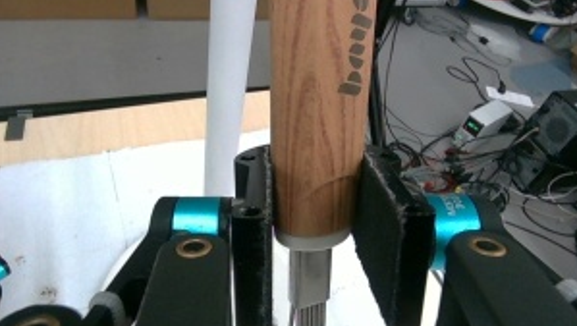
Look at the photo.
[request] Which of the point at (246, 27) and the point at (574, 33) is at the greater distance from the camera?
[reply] The point at (574, 33) is further.
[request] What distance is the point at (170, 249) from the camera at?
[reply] Estimated at 6.9 cm.
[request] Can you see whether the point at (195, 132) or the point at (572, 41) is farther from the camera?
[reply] It would be the point at (572, 41).
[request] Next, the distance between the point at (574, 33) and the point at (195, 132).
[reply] I get 293.8 cm.
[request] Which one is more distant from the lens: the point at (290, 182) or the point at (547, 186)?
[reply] The point at (547, 186) is farther.
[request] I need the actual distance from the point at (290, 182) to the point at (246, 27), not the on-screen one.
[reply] Around 9.8 cm.
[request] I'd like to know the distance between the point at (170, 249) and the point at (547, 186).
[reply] Approximately 181.4 cm.
